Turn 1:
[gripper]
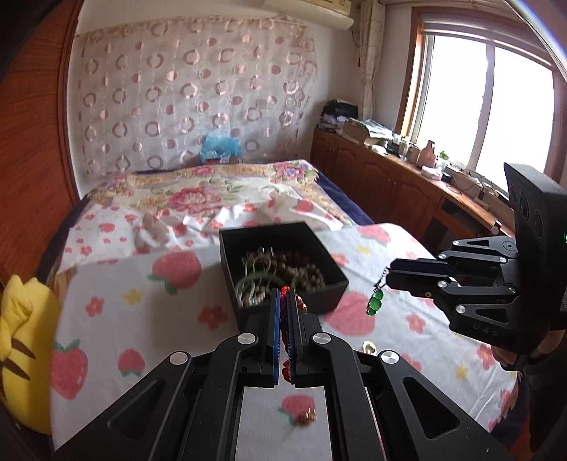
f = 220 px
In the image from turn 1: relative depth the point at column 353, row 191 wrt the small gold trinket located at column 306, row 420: 1.61 metres.
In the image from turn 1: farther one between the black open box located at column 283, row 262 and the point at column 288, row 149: The point at column 288, row 149.
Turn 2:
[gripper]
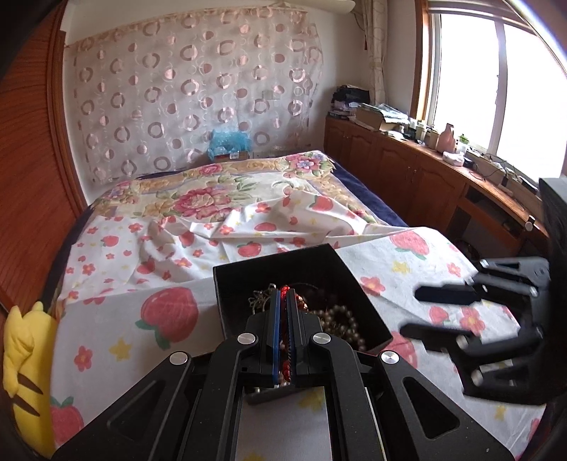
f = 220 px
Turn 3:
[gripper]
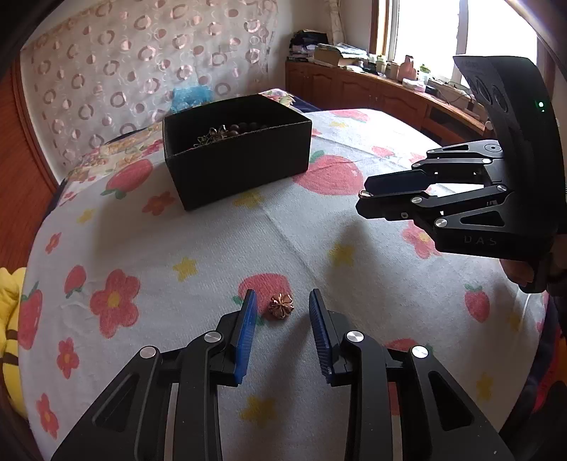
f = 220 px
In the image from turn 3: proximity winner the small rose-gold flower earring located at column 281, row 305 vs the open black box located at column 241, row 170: The small rose-gold flower earring.
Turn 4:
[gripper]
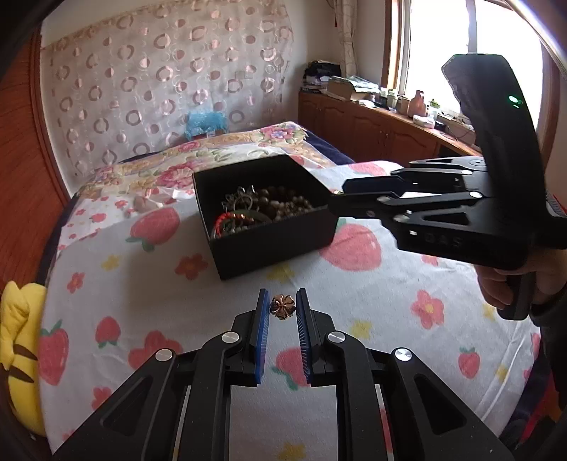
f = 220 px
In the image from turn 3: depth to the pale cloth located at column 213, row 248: 0.15 metres.
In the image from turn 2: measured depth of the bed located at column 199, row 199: 0.95 metres.
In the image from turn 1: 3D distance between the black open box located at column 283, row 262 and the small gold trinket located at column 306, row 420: 0.19 metres.
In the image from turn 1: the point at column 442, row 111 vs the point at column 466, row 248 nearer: The point at column 466, row 248.
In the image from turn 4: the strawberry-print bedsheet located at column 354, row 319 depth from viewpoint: 0.17 metres.
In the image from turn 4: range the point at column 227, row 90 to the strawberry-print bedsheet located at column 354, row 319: 2.08 metres.
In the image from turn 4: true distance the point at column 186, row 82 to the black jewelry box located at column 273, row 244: 1.96 metres.
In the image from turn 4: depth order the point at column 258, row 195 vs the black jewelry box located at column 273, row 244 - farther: The point at column 258, row 195.
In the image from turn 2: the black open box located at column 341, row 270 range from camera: 0.22 metres.
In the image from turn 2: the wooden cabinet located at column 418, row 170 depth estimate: 1.16 metres.
